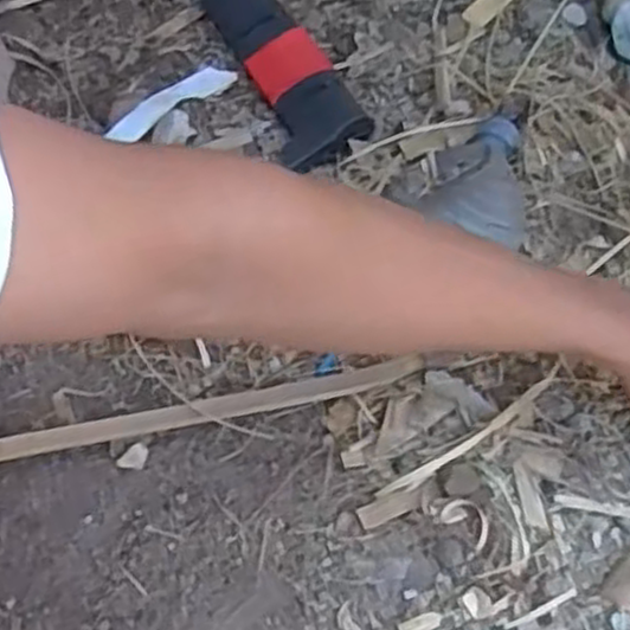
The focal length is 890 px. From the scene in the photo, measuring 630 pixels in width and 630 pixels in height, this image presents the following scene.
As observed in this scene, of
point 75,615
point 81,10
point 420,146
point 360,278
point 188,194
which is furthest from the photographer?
point 81,10

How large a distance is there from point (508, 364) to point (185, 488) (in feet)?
0.771

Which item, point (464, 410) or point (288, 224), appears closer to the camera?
point (288, 224)

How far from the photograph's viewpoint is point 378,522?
0.565m

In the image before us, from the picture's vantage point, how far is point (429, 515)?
22.22 inches

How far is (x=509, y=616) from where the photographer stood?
0.537 meters

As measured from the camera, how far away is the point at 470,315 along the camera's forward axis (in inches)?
16.49

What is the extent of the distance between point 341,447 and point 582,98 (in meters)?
0.348

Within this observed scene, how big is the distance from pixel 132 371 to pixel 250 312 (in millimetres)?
284

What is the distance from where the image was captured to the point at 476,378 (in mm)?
615

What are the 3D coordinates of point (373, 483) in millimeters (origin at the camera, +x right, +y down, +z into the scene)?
(38, 108, 576)

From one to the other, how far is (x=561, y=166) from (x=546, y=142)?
0.022 meters

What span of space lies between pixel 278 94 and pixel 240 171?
405mm

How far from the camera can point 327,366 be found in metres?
0.617

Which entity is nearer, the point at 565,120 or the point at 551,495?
the point at 551,495

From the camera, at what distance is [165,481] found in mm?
587

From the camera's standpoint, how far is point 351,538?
0.560 m

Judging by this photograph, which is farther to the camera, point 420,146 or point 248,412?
point 420,146

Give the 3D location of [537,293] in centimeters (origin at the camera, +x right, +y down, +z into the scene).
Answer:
(10.8, -1.1, 43.4)

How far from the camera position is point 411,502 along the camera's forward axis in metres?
0.568

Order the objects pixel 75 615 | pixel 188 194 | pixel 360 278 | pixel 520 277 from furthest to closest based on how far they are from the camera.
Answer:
1. pixel 75 615
2. pixel 520 277
3. pixel 360 278
4. pixel 188 194

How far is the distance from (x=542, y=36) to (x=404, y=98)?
12.7 cm

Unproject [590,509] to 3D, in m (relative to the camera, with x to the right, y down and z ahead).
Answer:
(0.172, 0.121, 0.560)
